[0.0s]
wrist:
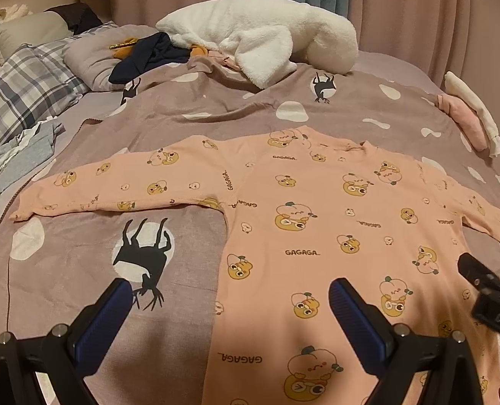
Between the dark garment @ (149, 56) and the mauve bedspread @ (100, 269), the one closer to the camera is the mauve bedspread.
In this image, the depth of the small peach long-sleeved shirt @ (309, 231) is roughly 23.6 cm.
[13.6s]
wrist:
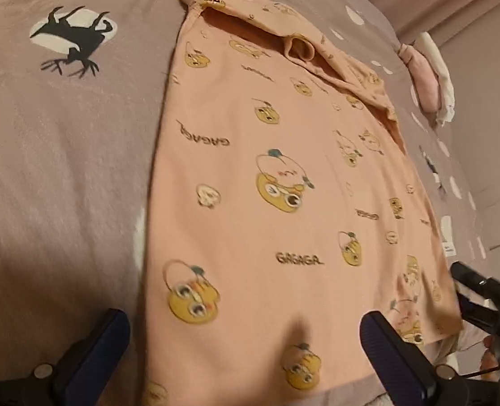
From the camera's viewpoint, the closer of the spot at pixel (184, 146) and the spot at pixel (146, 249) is the spot at pixel (146, 249).
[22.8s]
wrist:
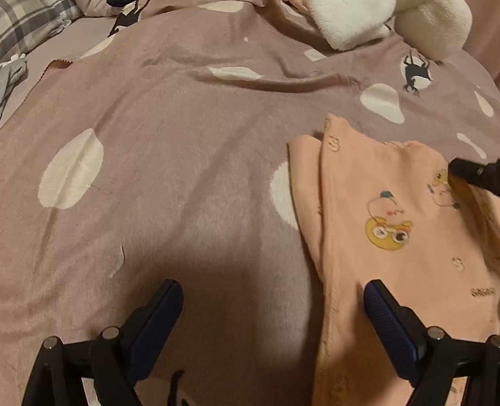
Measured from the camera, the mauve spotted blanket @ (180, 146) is 16.6 cm away.
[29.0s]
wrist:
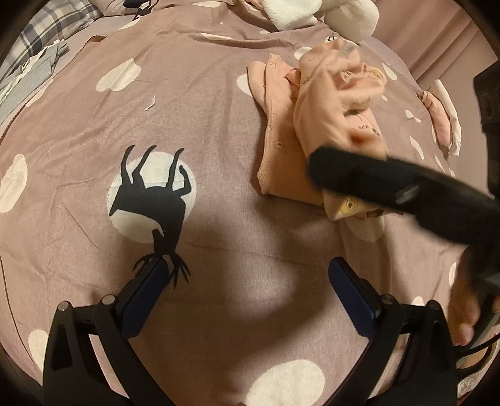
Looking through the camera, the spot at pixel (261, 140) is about 16.4 cm away.
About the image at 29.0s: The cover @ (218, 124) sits 15.5 cm from the camera.
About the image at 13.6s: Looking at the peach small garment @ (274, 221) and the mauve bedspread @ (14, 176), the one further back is the peach small garment.
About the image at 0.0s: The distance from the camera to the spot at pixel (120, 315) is 8.2 cm.
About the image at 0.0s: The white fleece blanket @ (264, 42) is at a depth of 46.9 cm.
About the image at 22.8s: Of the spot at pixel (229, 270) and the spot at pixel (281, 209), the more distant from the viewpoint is the spot at pixel (281, 209).
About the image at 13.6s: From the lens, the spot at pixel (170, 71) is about 15.8 cm away.
